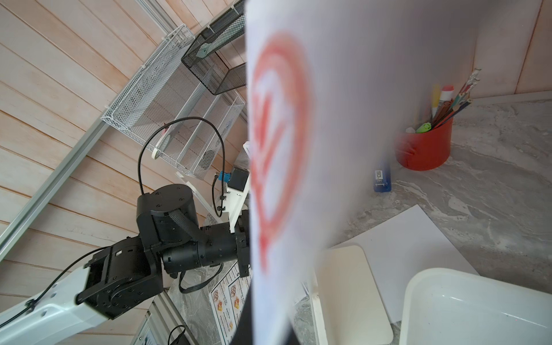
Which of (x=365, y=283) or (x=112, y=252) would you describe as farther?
(x=365, y=283)

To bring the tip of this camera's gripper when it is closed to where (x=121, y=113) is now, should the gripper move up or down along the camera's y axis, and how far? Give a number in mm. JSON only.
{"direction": "up", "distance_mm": 196}

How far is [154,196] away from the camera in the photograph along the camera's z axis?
9.80 inches

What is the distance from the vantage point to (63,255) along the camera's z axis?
0.535m

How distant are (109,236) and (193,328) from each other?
0.366 meters

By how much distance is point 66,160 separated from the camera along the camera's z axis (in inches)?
19.75

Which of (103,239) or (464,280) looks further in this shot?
(103,239)

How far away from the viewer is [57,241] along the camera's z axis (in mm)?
524

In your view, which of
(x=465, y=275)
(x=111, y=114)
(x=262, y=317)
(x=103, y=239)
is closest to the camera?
(x=262, y=317)

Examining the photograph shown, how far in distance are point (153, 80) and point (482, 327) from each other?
0.823 metres

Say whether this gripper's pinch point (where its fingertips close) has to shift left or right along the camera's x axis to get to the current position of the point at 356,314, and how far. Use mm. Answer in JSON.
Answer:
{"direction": "right", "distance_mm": 167}

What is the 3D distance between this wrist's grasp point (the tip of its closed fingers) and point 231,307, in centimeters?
51.4

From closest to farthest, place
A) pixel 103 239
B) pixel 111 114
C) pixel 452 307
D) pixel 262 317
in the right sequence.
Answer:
pixel 262 317, pixel 452 307, pixel 111 114, pixel 103 239

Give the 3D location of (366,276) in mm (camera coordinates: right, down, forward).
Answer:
(198, 191, 372)

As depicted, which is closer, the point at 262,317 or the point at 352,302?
the point at 262,317

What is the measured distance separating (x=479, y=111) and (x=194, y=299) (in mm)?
847

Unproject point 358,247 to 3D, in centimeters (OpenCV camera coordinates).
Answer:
(19.6, 15.2, 40.2)

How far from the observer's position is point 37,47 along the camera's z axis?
47.1 centimetres

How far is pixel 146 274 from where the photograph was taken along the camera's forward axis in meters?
0.243

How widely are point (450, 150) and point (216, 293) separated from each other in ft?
2.176

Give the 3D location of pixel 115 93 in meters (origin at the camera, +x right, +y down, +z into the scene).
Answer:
(-0.449, -0.214, 0.580)

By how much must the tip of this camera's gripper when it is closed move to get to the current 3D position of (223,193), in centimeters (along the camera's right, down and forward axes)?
(-6.3, -1.8, 19.8)

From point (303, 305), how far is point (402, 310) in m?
0.180

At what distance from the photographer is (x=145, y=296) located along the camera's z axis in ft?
0.806

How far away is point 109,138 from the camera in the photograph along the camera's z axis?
57.8 cm

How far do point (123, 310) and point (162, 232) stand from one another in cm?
10.2

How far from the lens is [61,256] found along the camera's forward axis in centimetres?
53.3
